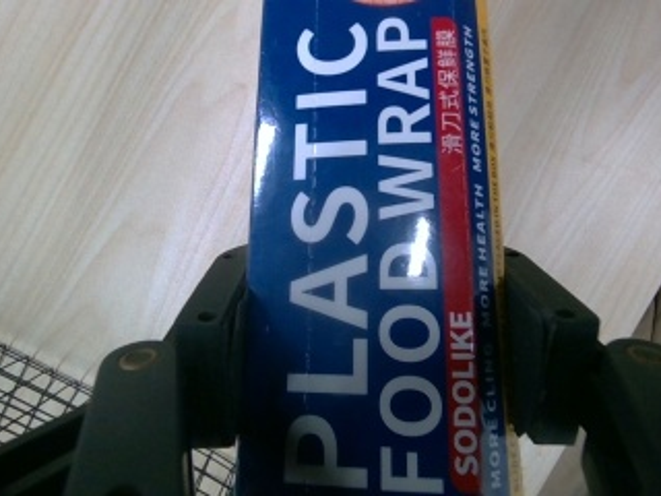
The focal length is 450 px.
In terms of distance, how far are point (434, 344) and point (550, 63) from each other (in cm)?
20.5

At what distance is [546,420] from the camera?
7.3 centimetres

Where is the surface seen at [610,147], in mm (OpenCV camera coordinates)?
(142, -51, 228)

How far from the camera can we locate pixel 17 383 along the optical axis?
222 millimetres

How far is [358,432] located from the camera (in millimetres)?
74

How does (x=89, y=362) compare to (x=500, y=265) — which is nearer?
(x=500, y=265)

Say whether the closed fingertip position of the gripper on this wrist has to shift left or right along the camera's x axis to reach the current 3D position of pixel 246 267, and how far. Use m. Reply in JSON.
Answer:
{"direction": "left", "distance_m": 0.024}

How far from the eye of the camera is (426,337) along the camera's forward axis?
7.6cm

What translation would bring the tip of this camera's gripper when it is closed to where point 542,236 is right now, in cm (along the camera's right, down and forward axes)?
(10.0, -1.3, 11.6)

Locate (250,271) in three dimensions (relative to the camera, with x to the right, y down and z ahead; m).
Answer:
(-0.015, 0.004, 0.084)

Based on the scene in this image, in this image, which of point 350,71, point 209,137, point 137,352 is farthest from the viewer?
point 209,137

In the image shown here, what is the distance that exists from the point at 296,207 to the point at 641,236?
0.731 ft

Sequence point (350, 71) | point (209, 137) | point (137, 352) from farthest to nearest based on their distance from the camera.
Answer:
point (209, 137) > point (350, 71) > point (137, 352)

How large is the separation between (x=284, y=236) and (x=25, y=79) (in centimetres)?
20.3

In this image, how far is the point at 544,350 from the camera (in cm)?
7.0

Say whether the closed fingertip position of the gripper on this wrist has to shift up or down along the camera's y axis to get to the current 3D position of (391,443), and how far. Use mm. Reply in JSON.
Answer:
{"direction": "down", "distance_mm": 24}

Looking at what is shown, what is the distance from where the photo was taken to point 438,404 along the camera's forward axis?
74mm

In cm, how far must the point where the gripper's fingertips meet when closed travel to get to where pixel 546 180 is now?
15.8

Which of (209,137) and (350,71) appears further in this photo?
(209,137)

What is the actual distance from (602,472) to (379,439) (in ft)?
0.11

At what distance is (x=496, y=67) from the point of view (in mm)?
222

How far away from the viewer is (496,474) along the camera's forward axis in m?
0.07

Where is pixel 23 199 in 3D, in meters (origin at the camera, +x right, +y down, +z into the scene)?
(-0.150, -0.024, 0.215)

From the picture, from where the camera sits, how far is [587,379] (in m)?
0.07

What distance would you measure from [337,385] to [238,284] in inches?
1.02

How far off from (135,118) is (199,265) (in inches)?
3.04

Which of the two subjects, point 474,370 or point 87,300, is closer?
point 474,370
